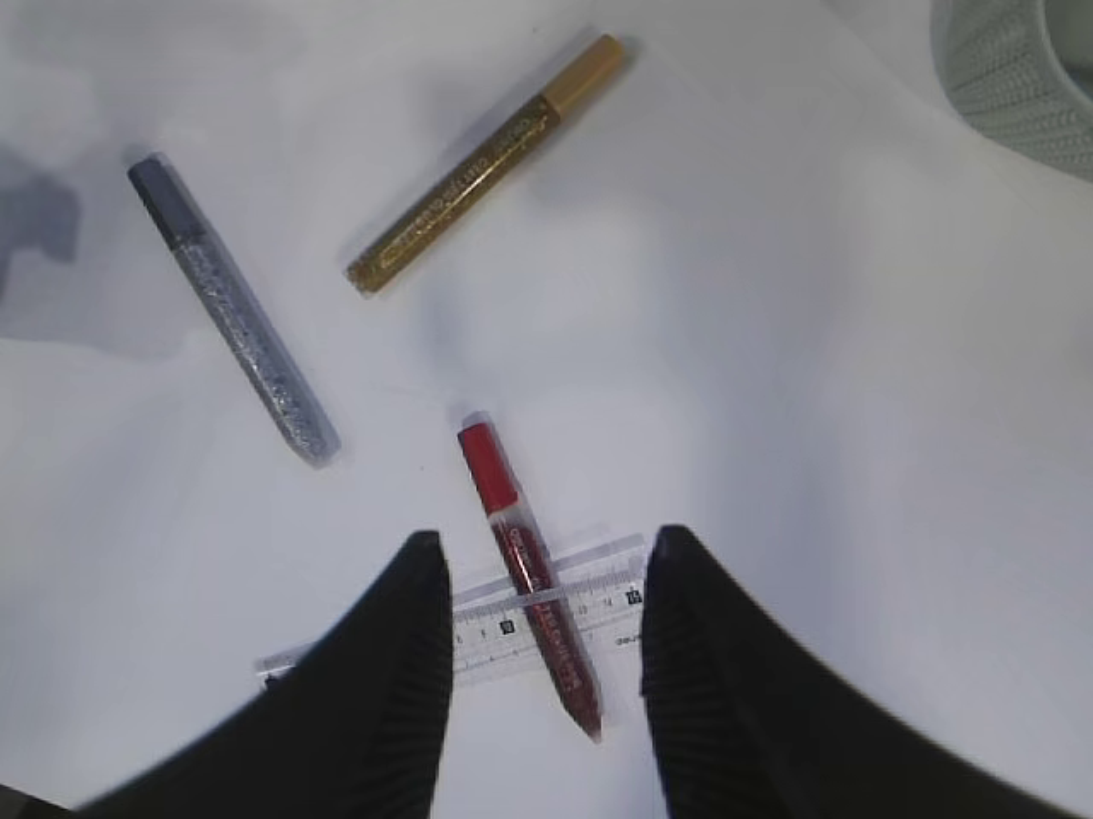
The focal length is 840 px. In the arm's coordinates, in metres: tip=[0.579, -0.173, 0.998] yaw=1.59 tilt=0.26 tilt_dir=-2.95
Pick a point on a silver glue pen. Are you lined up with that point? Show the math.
Silver glue pen: at (233, 307)
Where the gripper would land: (557, 352)
Gap right in the picture ≈ -0.122 m
Gap up in the picture ≈ 0.017 m
Picture right, in the arm's axes = (cos(yaw), sin(yaw)) = (cos(1.59), sin(1.59)) = (-0.019, 1.000)
Picture up, in the arm's axes = (-sin(yaw), cos(yaw)) = (-1.000, -0.019)
Move = gap right × picture right + gap up × picture up = -0.122 × (-0.019, 1.000) + 0.017 × (-1.000, -0.019) = (-0.015, -0.122) m
New position = tip + move = (0.579, -0.173) + (-0.015, -0.122) = (0.564, -0.295) m
Distance to move = √((-0.015)² + (-0.122)²) = 0.123 m
Lined up (within 0.02 m)? 0.123 ≥ 0.02, so no
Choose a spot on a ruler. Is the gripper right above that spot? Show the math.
Ruler: at (602, 579)
Where the gripper would land: (557, 352)
Gap right in the picture ≈ 0.016 m
Gap up in the picture ≈ -0.084 m
Picture right, in the arm's axes = (cos(yaw), sin(yaw)) = (cos(1.59), sin(1.59)) = (-0.019, 1.000)
Picture up, in the arm's axes = (-sin(yaw), cos(yaw)) = (-1.000, -0.019)
Move = gap right × picture right + gap up × picture up = 0.016 × (-0.019, 1.000) + (-0.084) × (-1.000, -0.019) = (0.084, 0.018) m
New position = tip + move = (0.579, -0.173) + (0.084, 0.018) = (0.663, -0.155) m
Distance to move = √(0.084² + 0.018²) = 0.086 m
Lined up (within 0.02 m)? 0.086 ≥ 0.02, so no
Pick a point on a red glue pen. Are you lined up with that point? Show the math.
Red glue pen: at (502, 502)
Where the gripper would land: (557, 352)
Gap right in the picture ≈ -0.021 m
Gap up in the picture ≈ -0.056 m
Picture right, in the arm's axes = (cos(yaw), sin(yaw)) = (cos(1.59), sin(1.59)) = (-0.019, 1.000)
Picture up, in the arm's axes = (-sin(yaw), cos(yaw)) = (-1.000, -0.019)
Move = gap right × picture right + gap up × picture up = -0.021 × (-0.019, 1.000) + (-0.056) × (-1.000, -0.019) = (0.056, -0.020) m
New position = tip + move = (0.579, -0.173) + (0.056, -0.020) = (0.635, -0.193) m
Distance to move = √(0.056² + (-0.020)²) = 0.059 m
Lined up (within 0.02 m)? 0.059 ≥ 0.02, so no
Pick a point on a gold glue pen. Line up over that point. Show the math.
Gold glue pen: at (586, 75)
Where the gripper would land: (557, 352)
Gap right in the picture ≈ 0.010 m
Gap up in the picture ≈ 0.101 m
Picture right, in the arm's axes = (cos(yaw), sin(yaw)) = (cos(1.59), sin(1.59)) = (-0.019, 1.000)
Picture up, in the arm's axes = (-sin(yaw), cos(yaw)) = (-1.000, -0.019)
Move = gap right × picture right + gap up × picture up = 0.010 × (-0.019, 1.000) + 0.101 × (-1.000, -0.019) = (-0.101, 0.008) m
New position = tip + move = (0.579, -0.173) + (-0.101, 0.008) = (0.478, -0.165) m
Distance to move = √((-0.101)² + 0.008²) = 0.101 m
Lined up before the move (within 0.02 m)? 0.101 ≥ 0.02, so no
